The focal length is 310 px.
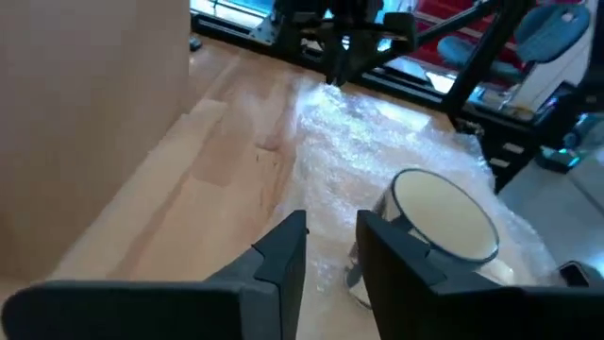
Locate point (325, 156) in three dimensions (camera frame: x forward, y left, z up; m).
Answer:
(0.404, -0.027, 0.023)

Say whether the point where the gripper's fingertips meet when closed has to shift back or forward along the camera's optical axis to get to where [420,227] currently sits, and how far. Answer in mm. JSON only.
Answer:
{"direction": "forward", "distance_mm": 84}

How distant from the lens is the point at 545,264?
1.112 feet

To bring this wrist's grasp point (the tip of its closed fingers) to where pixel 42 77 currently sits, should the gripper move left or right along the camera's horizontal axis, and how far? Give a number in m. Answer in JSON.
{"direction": "left", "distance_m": 0.147}

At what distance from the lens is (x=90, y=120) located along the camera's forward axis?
20.8cm

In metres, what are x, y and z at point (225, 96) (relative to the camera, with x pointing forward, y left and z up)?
(0.448, 0.117, 0.112)

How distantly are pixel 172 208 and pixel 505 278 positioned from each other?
27.1 cm

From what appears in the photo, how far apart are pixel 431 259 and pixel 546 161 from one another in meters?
3.082

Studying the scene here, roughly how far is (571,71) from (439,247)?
3552 mm

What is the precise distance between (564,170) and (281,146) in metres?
3.048

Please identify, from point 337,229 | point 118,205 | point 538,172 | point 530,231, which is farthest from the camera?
point 538,172

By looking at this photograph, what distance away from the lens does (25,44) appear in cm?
14.3

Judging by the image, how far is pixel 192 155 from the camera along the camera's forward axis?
338 millimetres

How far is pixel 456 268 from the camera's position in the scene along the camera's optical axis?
0.066 metres

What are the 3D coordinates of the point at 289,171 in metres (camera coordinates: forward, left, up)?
(0.363, 0.018, 0.002)

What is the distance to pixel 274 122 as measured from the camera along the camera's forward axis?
43.4cm

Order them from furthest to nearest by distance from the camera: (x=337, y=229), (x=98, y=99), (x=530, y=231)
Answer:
(x=530, y=231) → (x=337, y=229) → (x=98, y=99)

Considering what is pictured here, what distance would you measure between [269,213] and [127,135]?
0.146 metres

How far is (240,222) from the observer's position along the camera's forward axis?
0.946 ft

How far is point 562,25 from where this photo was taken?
74.47 inches

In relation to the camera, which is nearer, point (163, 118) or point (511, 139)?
point (163, 118)

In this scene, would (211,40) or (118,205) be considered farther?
(211,40)

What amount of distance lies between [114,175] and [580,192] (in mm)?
3072

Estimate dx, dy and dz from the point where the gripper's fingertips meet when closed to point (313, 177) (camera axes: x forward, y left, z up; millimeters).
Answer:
(257, -1, 15)

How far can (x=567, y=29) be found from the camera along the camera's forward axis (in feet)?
6.100

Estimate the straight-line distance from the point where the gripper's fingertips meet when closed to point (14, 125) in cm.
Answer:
16.6

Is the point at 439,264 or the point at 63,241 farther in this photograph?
the point at 63,241
